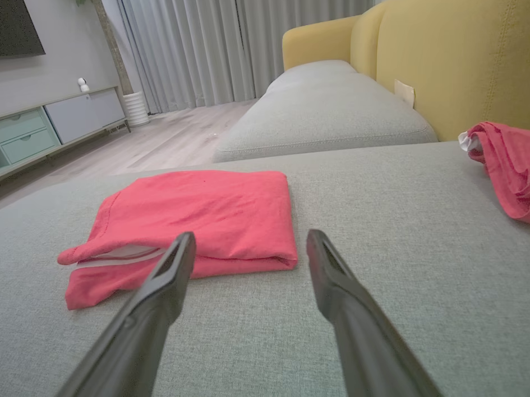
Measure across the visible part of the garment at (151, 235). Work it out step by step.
Real size ≈ 21.5 cm
Edge pixels: (62, 252), (290, 209)
Size in pixels = √((290 - 62)² + (252 - 209)²) = 232 px
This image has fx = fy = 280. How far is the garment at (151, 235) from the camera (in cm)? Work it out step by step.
Depth = focal length · real size / size in pixels = 280 · 21.5 / 232 = 25.9 cm
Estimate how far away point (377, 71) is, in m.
1.383
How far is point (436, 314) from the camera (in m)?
0.177
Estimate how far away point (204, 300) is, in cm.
22.0
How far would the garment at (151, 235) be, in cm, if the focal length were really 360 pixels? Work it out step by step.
Depth = focal length · real size / size in pixels = 360 · 21.5 / 232 = 33.4 cm
